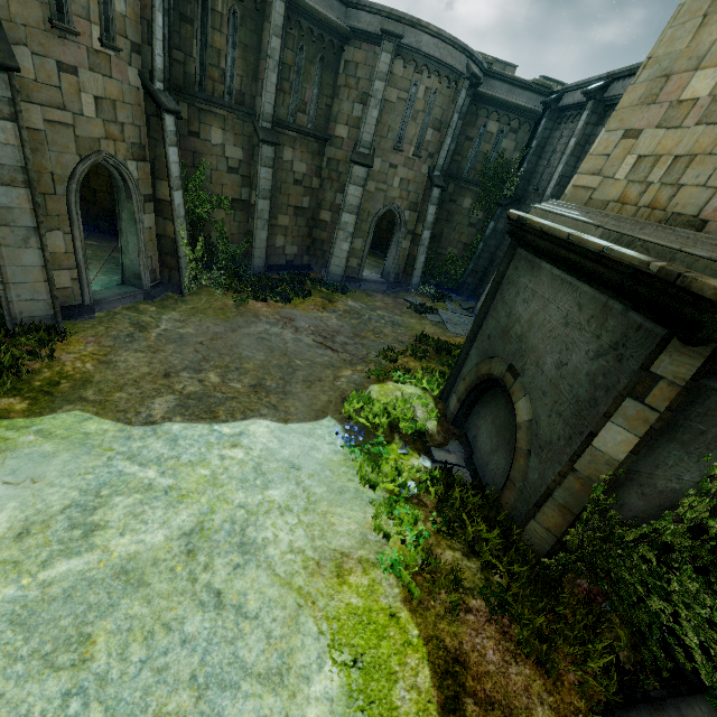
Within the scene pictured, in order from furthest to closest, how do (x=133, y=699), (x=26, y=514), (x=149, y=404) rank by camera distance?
(x=149, y=404) → (x=26, y=514) → (x=133, y=699)

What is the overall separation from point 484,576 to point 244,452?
14.7 ft

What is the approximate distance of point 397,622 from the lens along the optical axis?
4.68m

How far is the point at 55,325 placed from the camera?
28.7 feet

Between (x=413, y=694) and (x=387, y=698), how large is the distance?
0.33 meters

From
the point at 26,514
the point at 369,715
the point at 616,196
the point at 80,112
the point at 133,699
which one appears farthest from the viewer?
the point at 80,112

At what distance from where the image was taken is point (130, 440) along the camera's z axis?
6.48 m

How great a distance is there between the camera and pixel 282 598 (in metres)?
4.57

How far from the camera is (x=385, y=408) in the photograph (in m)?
8.79

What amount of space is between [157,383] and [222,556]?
466 centimetres

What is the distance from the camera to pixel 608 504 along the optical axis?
5.17 m

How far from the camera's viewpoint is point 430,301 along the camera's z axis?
18.6m

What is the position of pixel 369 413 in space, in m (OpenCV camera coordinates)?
(0.25, 1.31, 8.50)

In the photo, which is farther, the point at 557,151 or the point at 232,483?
the point at 557,151

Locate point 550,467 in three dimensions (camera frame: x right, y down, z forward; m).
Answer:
(2.94, 1.67, 5.49)

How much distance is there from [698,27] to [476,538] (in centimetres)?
831

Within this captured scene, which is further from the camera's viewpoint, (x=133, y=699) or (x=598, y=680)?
(x=598, y=680)

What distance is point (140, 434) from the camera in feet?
22.0

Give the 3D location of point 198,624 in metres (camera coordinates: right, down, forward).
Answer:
(-1.84, 3.06, 4.12)

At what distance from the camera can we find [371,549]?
5.47 m

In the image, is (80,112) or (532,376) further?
(80,112)

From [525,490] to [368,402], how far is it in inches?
157

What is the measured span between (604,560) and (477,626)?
7.60 feet
